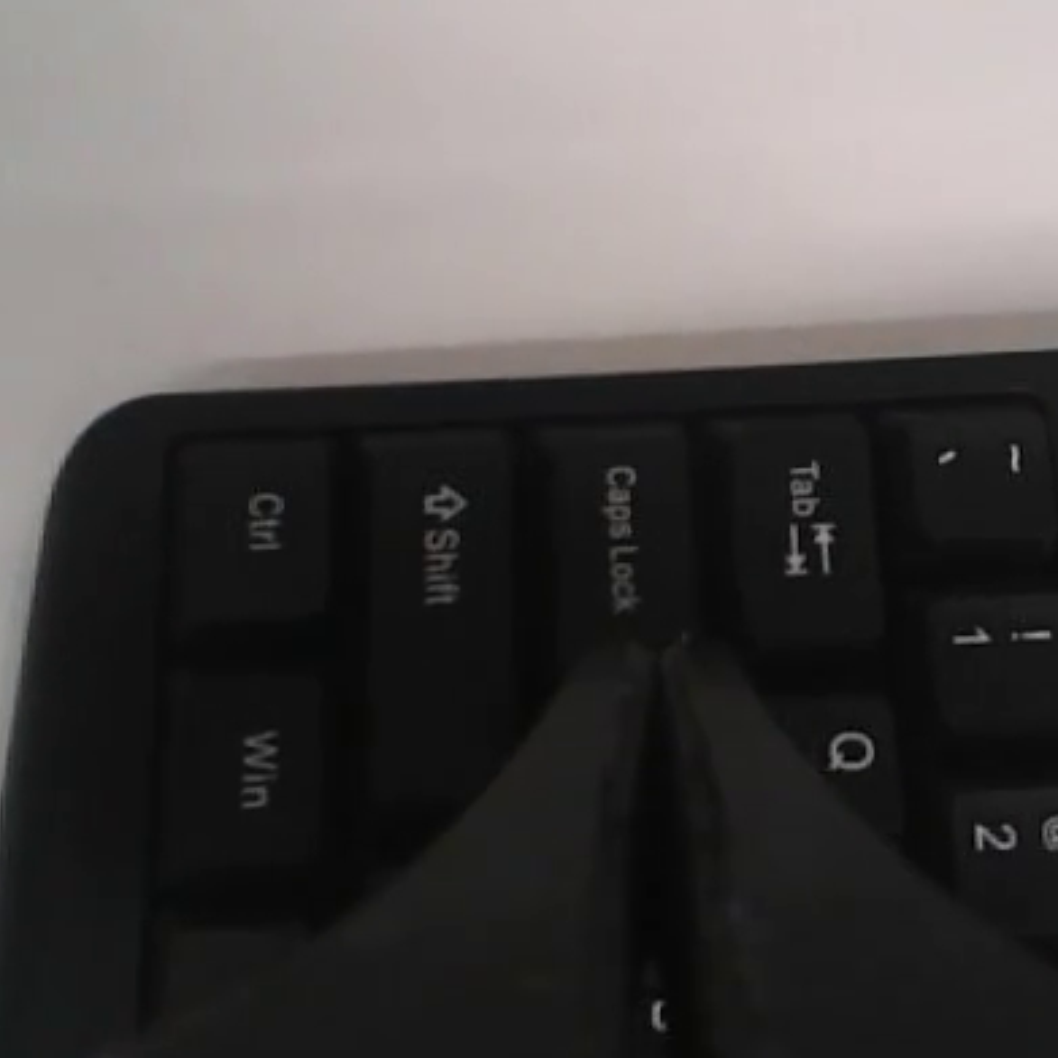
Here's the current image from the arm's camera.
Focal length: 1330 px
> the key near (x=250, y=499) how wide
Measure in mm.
approximately 16 mm
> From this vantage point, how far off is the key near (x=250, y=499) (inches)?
approximately 5.4 in
